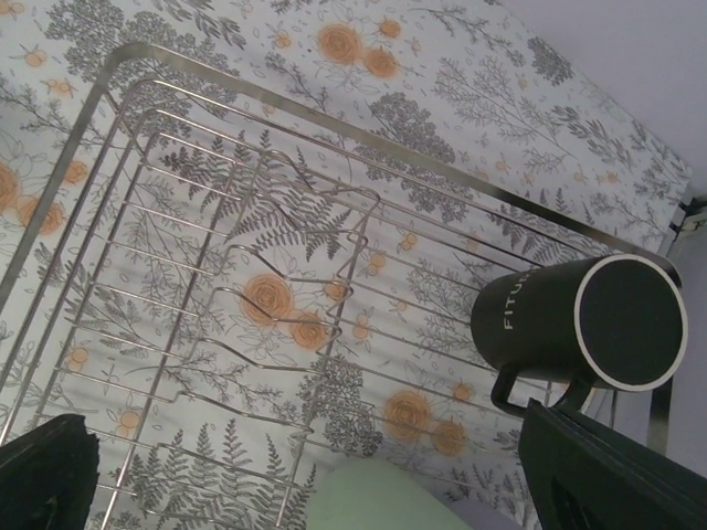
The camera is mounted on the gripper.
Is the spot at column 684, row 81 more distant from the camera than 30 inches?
No
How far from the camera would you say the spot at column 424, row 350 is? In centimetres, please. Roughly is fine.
~40 centimetres
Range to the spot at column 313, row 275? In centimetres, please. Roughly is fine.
~38 centimetres
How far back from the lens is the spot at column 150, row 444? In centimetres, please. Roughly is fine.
~32 centimetres
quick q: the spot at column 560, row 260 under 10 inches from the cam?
No
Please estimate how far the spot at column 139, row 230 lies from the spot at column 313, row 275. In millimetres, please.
~137 millimetres
